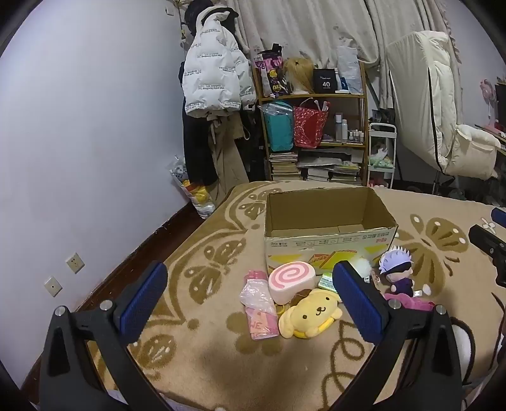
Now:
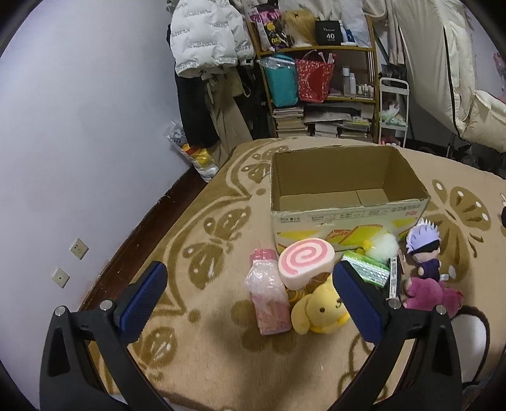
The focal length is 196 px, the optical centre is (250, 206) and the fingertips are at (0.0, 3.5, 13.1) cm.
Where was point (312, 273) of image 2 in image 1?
[297, 289]
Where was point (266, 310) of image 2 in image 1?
[257, 319]
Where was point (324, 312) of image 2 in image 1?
[306, 319]
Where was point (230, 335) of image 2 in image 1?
[225, 340]
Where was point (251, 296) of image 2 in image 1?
[244, 307]
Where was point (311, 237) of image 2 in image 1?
[295, 261]
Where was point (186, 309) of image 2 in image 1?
[186, 319]
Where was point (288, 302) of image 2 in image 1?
[276, 313]
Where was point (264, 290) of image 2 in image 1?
[255, 302]
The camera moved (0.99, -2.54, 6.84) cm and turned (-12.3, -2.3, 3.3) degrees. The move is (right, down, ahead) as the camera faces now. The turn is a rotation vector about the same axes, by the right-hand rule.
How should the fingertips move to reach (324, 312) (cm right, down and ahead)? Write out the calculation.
In image 1: (306, 319)
Lens distortion: large, but it has little effect on this depth
Without the rotation = (306, 319) rotated by (12.3, 2.3, -3.3) degrees = (314, 266)
Shift in y = 266 - 312 = -46 px
Pixels from centre = 266 - 206 = 60 px
Depth = (focal length * move down - pixels from centre * move ahead) / shift = (196 * (-2.54) - 60 * 6.84) / (-46) = (-497.84 - 410.4) / (-46) = -908.24 / (-46) = 19.7 cm
Right of the camera: about 8.9 cm
Down from the camera: about 12.7 cm
From the fingertips = (right, down, depth) - fingertips = (8.9, 12.7, 19.7) - (0.0, 3.5, 13.1) = (8.9, 9.2, 6.6) cm
Between the fingers? no
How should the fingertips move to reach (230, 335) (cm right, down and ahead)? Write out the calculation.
In image 1: (225, 340)
Lens distortion: too large to triangulate
Depth: about 23.5 cm
Right of the camera: about -2.8 cm
Down from the camera: about 18.5 cm
From the fingertips = (right, down, depth) - fingertips = (-2.8, 18.5, 23.5) - (0.0, 3.5, 13.1) = (-2.8, 15.0, 10.4) cm
Between the fingers? no
